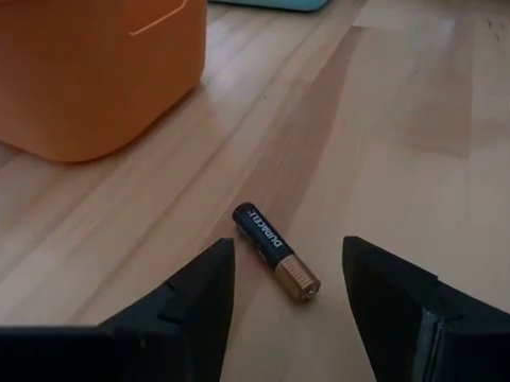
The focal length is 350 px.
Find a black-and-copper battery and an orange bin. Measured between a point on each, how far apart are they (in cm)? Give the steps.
Black-and-copper battery: at (299, 280), depth ≈ 11.2 cm
Orange bin: at (53, 74), depth ≈ 12.7 cm
Difference in the image plane ≈ 11.5 cm
Depth difference = 12.7 - 11.2 = 1.5 cm
Distance = √(difference in the image plane² + depth difference²) = √(11.5² + 1.5²) = 11.6 cm
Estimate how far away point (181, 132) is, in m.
0.19
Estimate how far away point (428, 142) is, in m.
0.17
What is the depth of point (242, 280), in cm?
12.2
